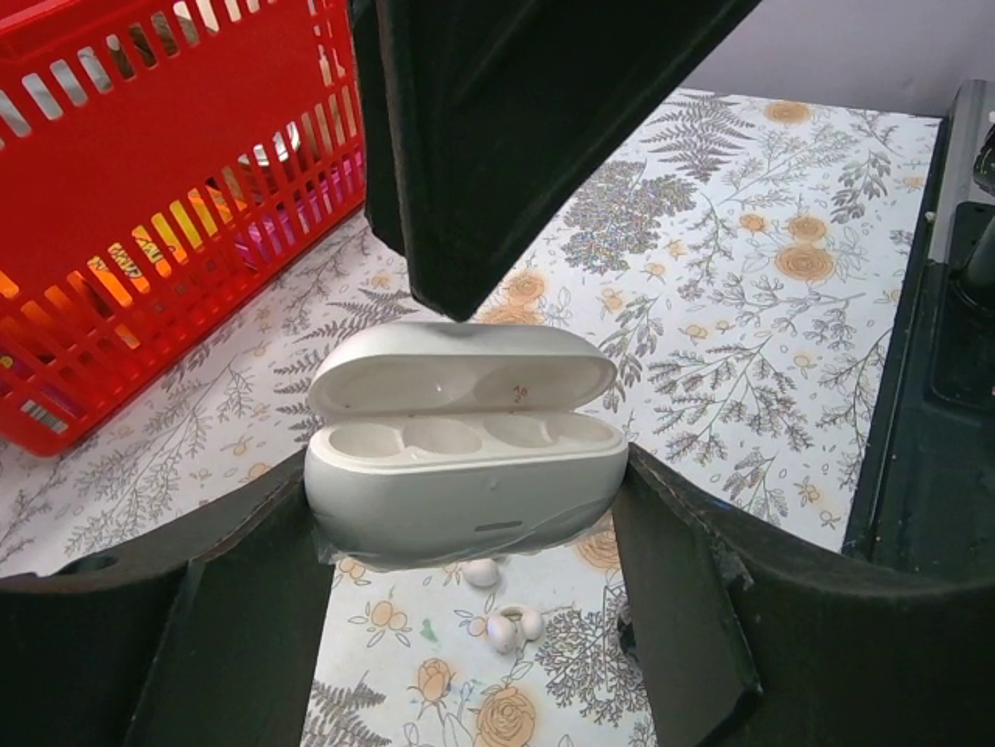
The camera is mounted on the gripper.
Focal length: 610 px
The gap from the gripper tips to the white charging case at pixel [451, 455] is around 0.04 meters.
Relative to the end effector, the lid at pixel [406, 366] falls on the left.
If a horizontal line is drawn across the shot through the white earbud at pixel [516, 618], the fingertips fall above it.
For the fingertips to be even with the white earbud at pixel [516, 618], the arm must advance 0.02 meters.
